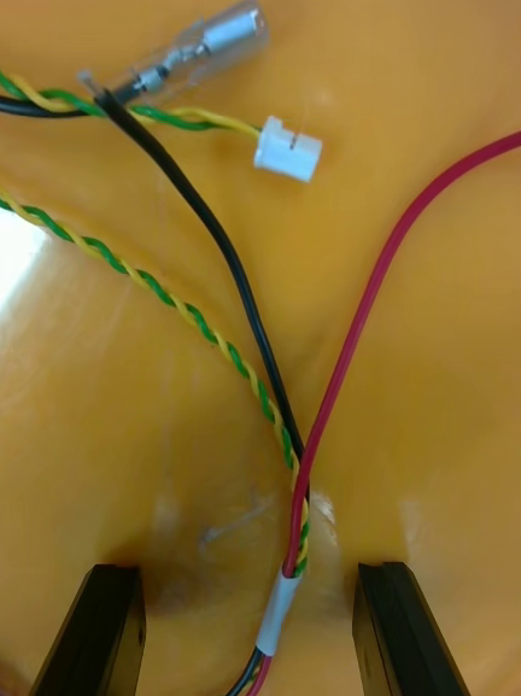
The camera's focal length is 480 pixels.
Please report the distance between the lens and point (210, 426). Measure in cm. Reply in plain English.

The depth is 8.6 cm.

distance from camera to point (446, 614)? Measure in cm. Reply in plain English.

Looks like 10.5 cm.

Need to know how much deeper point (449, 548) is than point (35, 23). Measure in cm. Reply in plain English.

Just about 3.6 cm.

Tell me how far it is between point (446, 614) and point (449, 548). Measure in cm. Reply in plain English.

roughly 2.0 cm

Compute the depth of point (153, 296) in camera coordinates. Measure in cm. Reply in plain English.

7.7 cm from the camera.

